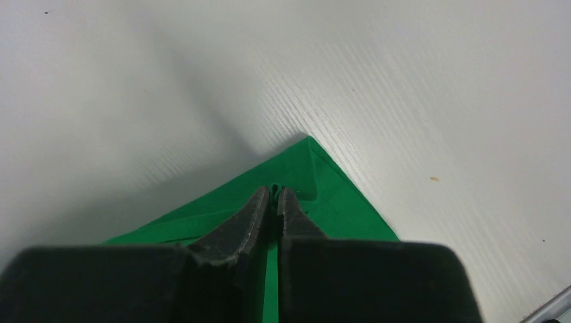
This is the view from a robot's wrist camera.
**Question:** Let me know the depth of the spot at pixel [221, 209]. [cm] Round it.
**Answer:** 20 centimetres.

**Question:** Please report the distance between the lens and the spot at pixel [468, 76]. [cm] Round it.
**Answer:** 22 centimetres.

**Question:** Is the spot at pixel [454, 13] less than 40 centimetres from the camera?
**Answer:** Yep.

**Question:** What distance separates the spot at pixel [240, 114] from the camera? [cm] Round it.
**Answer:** 20 centimetres.

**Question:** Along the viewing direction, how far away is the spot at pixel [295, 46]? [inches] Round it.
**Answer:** 8 inches.

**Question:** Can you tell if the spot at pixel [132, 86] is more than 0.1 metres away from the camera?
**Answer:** Yep.

